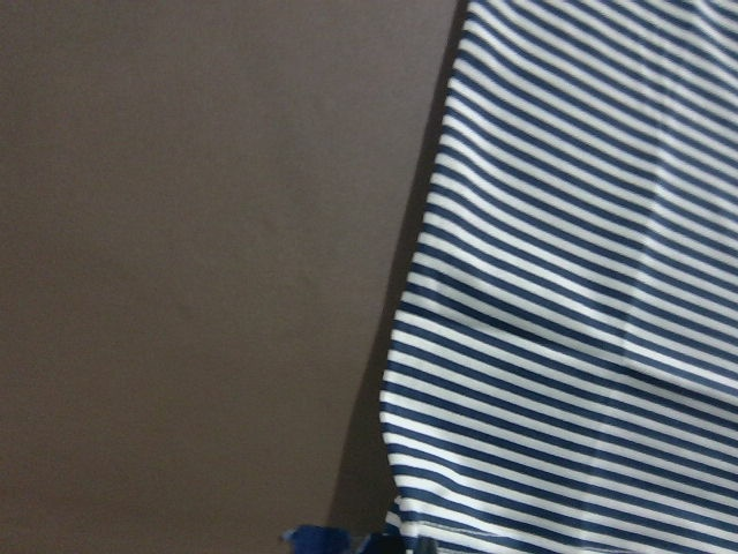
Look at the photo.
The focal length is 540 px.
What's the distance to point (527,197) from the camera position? around 221 millimeters
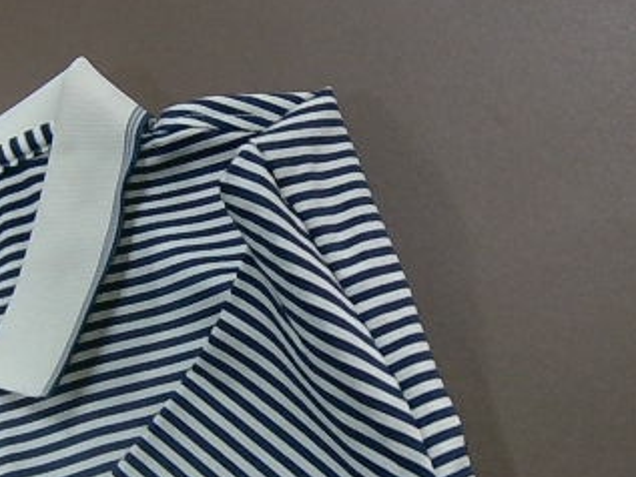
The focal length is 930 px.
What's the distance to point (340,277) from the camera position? around 290 millimeters
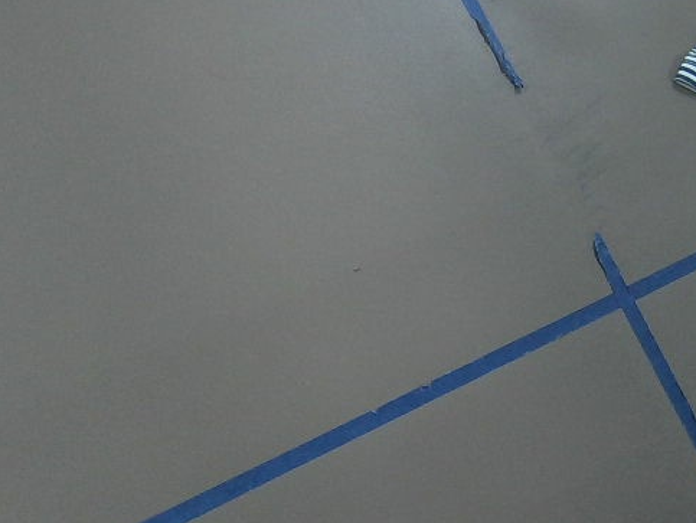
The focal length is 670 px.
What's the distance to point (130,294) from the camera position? around 373 millimeters
